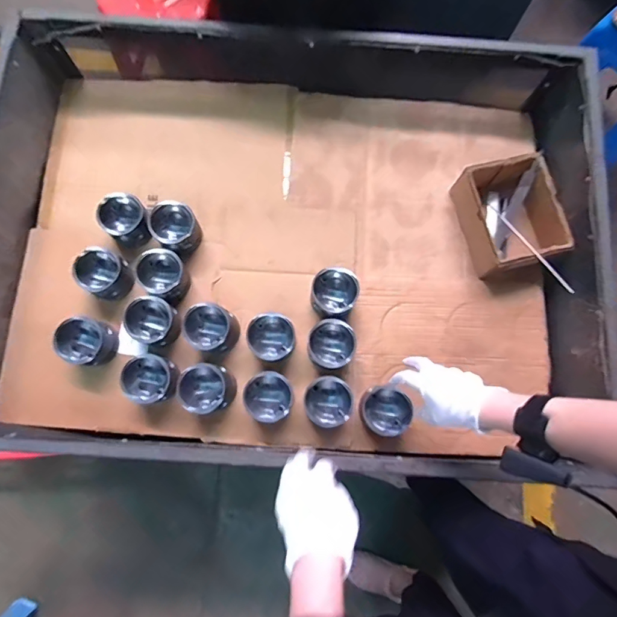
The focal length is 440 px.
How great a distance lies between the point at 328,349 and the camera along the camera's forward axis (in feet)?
2.64

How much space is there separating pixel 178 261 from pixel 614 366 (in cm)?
75.1

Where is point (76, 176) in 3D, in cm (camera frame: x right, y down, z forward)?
(-46.9, -26.6, 89.0)

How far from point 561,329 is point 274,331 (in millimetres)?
531

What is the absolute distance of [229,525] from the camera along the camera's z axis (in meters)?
1.29

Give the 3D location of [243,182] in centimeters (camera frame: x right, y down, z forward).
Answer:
(-13.4, -25.9, 90.4)

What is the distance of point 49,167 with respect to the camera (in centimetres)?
89.6

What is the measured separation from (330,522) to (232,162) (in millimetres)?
704

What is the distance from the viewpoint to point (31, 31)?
32.21 inches

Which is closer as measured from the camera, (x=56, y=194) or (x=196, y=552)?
(x=56, y=194)

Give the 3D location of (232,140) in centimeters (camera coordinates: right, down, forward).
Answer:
(-15.8, -35.0, 91.7)

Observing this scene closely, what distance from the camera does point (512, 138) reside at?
37.44 inches

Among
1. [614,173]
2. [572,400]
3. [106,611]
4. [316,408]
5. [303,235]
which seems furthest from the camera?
[614,173]

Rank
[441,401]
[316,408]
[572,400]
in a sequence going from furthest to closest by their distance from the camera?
1. [316,408]
2. [441,401]
3. [572,400]

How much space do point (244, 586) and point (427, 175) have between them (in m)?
1.20

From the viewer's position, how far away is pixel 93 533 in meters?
1.18

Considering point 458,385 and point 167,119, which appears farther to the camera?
point 167,119

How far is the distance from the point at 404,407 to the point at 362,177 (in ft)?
1.54

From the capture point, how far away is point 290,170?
3.003ft

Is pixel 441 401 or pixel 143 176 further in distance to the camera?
pixel 143 176

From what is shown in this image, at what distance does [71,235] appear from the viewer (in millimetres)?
875

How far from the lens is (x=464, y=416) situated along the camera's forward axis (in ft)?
1.85

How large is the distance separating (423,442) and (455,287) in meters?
0.30
